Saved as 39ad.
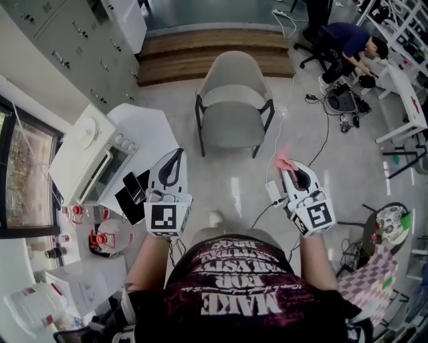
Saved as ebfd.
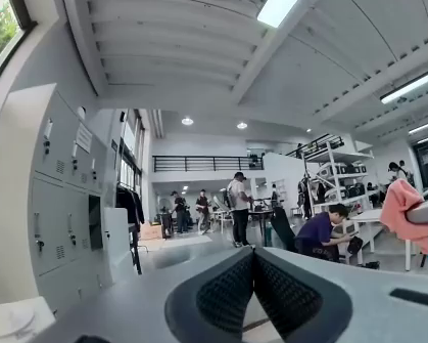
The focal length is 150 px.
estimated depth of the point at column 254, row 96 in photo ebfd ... 2.31m.
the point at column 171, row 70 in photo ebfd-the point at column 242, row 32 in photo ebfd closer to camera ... The point at column 242, row 32 in photo ebfd.
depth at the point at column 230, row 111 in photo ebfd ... 2.22m.
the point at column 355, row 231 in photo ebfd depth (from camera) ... 1.55m.
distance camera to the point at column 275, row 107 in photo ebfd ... 2.46m.
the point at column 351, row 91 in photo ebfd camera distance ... 1.83m.
